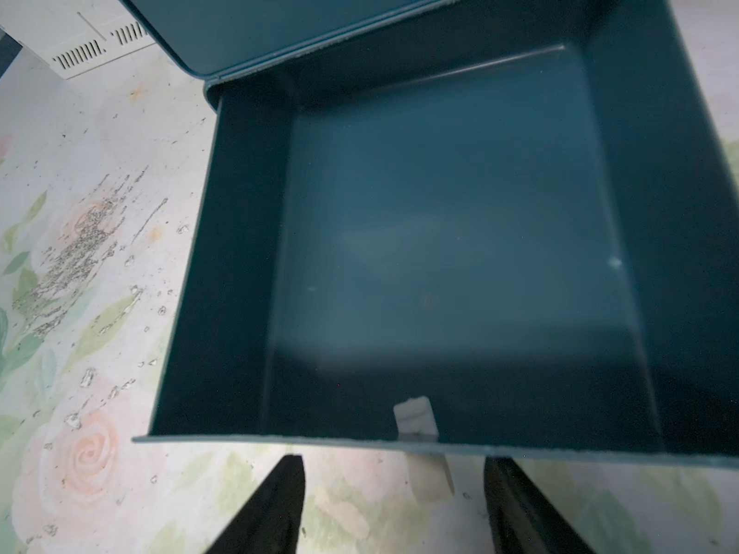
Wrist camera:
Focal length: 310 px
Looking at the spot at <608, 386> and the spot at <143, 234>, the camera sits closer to the spot at <608, 386>.
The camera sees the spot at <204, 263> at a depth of 13.9 centimetres.
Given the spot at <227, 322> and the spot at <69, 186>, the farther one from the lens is the spot at <69, 186>.
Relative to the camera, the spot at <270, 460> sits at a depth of 15.6 centimetres.
